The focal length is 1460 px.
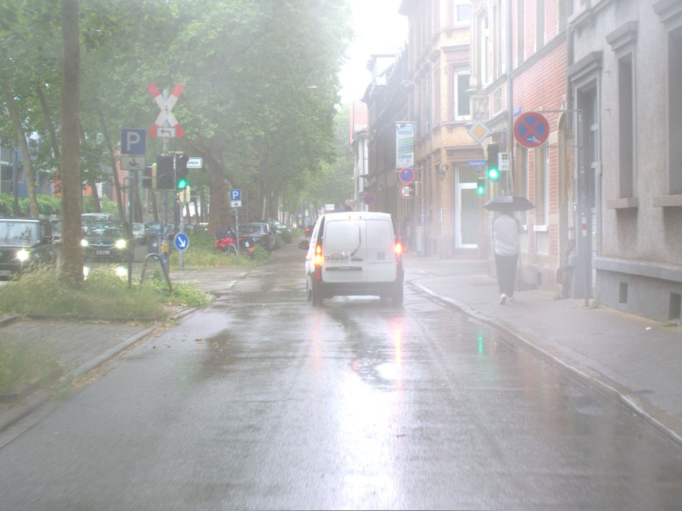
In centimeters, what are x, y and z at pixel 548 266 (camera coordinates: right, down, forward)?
(426, 22, 2989)

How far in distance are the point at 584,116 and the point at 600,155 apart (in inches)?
32.9

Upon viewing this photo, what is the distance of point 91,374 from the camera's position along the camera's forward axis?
1398 centimetres

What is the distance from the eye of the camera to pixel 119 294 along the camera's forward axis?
22.1m

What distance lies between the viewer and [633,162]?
71.1 ft

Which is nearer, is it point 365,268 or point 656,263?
point 656,263

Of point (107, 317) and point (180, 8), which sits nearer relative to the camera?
point (107, 317)

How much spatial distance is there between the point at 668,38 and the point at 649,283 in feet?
11.2

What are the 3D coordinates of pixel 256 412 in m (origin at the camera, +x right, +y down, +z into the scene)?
(-0.69, 1.27, 11.83)

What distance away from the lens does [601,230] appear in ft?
75.4

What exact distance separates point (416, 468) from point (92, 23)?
1503cm

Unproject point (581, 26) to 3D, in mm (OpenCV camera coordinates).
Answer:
(4185, -3955, 25309)

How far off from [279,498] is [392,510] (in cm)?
65

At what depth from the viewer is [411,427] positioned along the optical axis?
1094cm

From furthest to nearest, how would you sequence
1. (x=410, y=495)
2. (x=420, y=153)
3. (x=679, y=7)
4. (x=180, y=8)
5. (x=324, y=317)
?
(x=420, y=153) → (x=180, y=8) → (x=324, y=317) → (x=679, y=7) → (x=410, y=495)

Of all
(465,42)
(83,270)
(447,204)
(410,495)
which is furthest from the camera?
(447,204)

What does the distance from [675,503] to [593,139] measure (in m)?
15.1

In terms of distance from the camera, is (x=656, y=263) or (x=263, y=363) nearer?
(x=263, y=363)

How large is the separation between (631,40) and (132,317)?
8.27 m

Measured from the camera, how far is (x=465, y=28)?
51.5 meters

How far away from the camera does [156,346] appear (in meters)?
17.8

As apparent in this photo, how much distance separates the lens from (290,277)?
27.2 m

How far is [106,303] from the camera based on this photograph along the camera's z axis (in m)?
21.0
